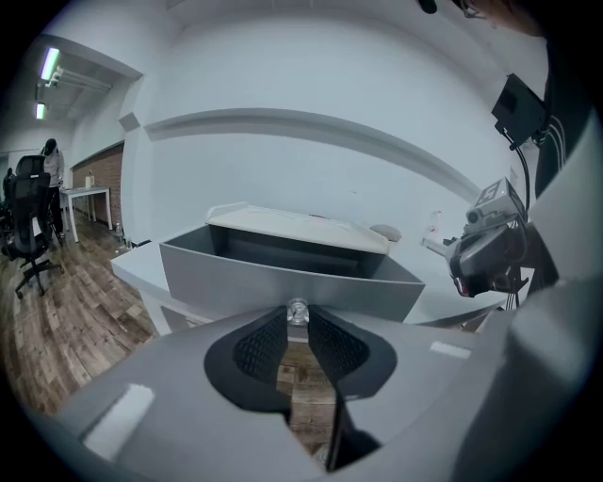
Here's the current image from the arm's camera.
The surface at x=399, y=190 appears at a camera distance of 1.04 meters.
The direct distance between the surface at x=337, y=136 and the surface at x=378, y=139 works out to 0.33 meters.
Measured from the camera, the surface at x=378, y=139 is 0.91 meters away.
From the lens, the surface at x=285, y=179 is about 1.07 meters away.
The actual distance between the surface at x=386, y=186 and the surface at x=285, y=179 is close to 0.84 meters.
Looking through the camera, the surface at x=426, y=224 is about 1.11 meters away.
